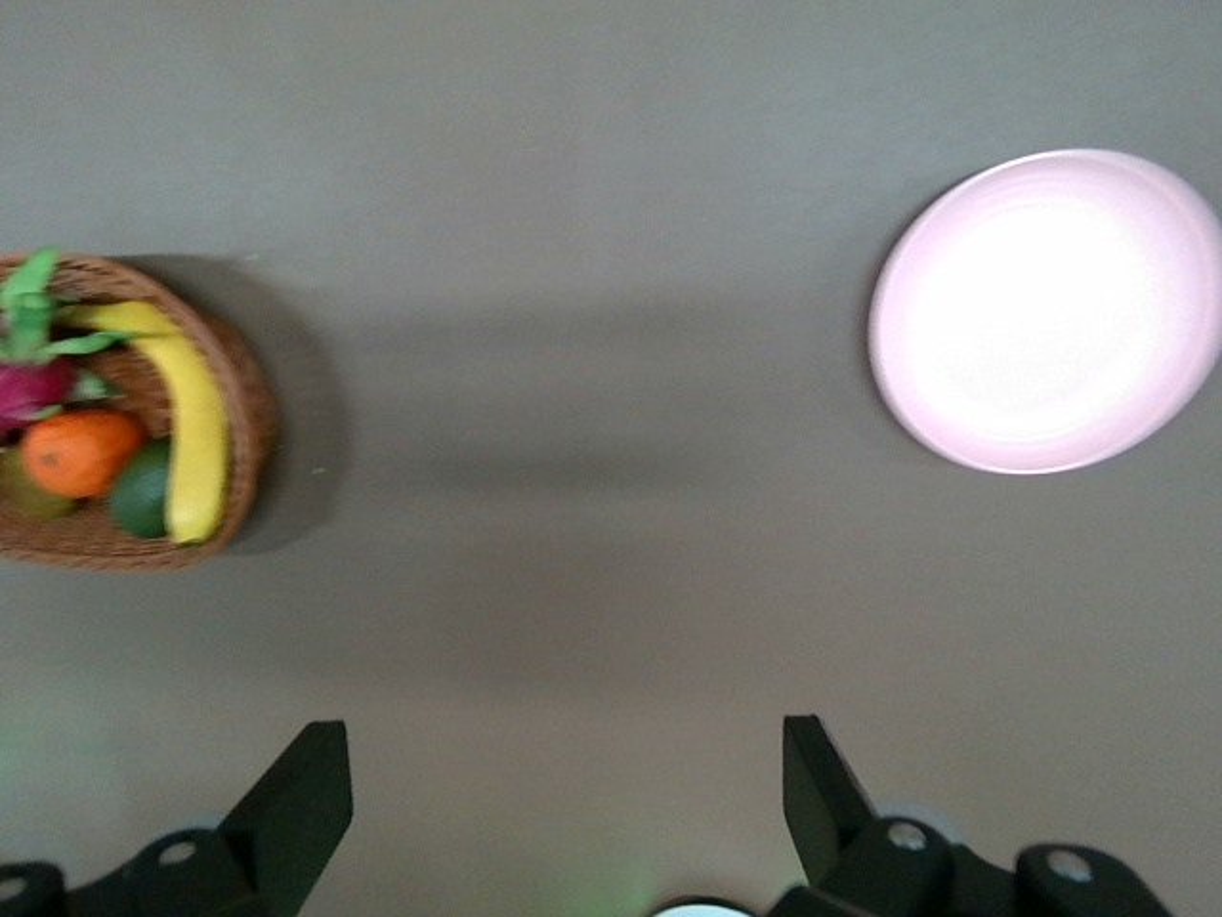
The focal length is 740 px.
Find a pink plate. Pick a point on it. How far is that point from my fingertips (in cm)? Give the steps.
Where the fingertips would meet: pixel (566, 730), depth ≈ 16.4 cm
Pink plate: pixel (1045, 310), depth ≈ 46.3 cm
Forward = object depth - fingertip depth = 46.3 - 16.4 = 29.9 cm
Right of the fingertips ≈ 28.2 cm
Down from the fingertips ≈ -15.5 cm
Straight-line distance = sqrt(forward^2 + right^2 + down^2) = sqrt(29.9^2 + 28.2^2 + (-15.5)^2) = 43.9 cm
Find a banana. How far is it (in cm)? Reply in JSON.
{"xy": [188, 430], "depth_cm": 52.4}
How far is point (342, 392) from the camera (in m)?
0.576
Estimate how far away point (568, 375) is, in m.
0.540
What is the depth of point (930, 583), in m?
0.538
